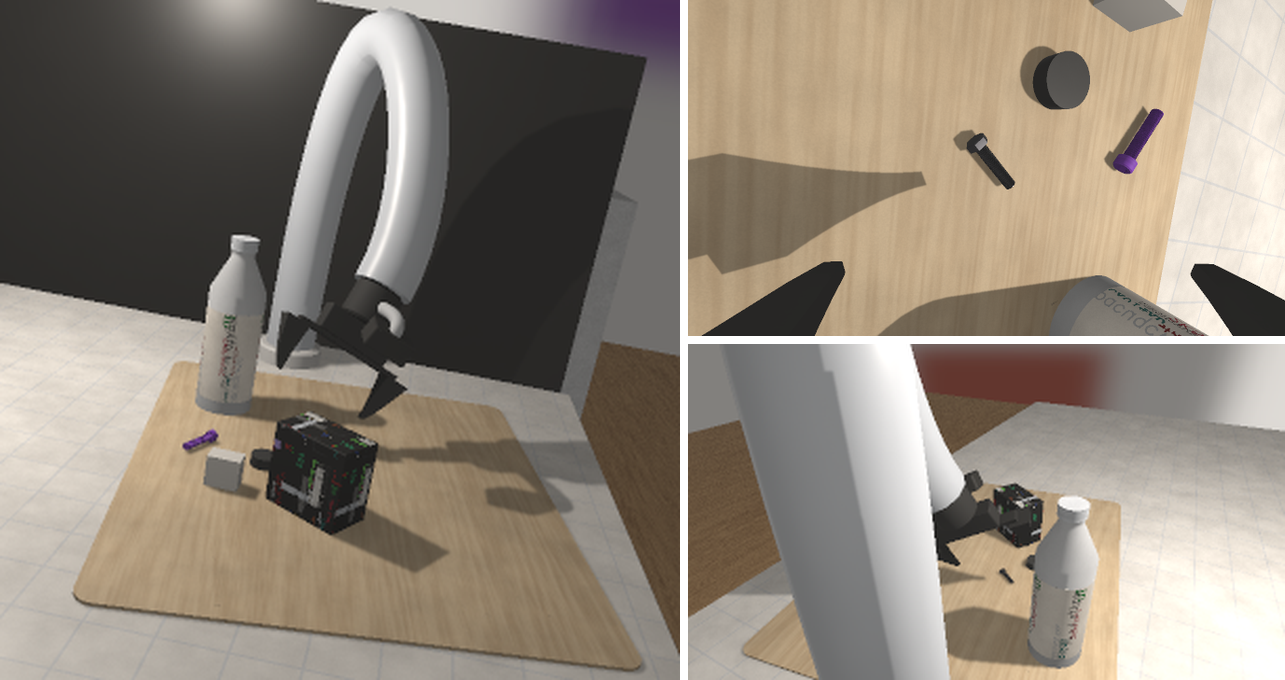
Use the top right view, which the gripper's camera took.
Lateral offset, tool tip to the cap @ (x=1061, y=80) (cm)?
The left-right offset of the cap @ (x=1061, y=80) with respect to the end effector is 2.7 centimetres to the right.
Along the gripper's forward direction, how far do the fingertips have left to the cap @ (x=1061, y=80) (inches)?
The fingertips would come level with the cap @ (x=1061, y=80) after a forward move of 3.2 inches.
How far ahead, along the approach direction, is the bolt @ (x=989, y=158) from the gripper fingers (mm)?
The forward distance from the fingertips along the gripper's axis to the bolt @ (x=989, y=158) is 59 millimetres.
